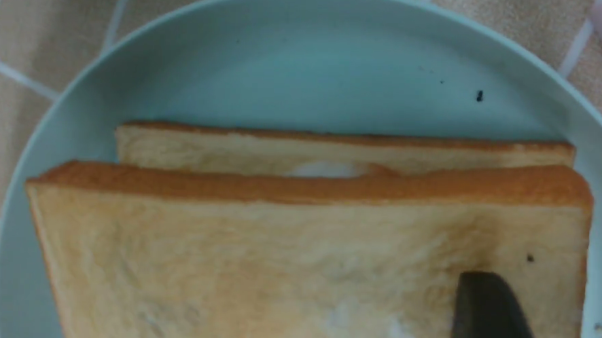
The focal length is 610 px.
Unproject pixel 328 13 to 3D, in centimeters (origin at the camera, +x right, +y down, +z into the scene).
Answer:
(0.7, -4.1, 16.2)

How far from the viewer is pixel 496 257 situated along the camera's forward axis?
4.75 inches

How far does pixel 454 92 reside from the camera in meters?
0.17

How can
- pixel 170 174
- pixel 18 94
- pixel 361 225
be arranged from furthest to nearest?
pixel 18 94 > pixel 170 174 > pixel 361 225

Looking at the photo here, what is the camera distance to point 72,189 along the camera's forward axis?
0.469 ft

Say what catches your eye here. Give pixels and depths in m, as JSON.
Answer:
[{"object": "mint-teal plate", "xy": [328, 49], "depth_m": 0.171}, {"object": "sandwich", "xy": [301, 281], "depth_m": 0.133}]

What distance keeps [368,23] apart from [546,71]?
1.86 inches

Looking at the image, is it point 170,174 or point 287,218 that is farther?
point 170,174

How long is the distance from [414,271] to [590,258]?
2.65 inches

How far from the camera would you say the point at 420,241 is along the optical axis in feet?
0.41

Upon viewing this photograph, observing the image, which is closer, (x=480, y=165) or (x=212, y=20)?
(x=480, y=165)

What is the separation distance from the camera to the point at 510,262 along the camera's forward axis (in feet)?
0.40

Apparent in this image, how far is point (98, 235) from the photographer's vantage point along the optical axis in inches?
5.63

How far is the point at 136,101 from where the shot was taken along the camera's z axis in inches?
7.22

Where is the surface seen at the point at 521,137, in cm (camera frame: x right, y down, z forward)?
(5.9, -0.9, 16.3)

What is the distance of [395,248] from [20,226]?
12.8 cm

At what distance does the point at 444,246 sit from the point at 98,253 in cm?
7.8

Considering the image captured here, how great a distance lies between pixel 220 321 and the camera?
0.462 ft
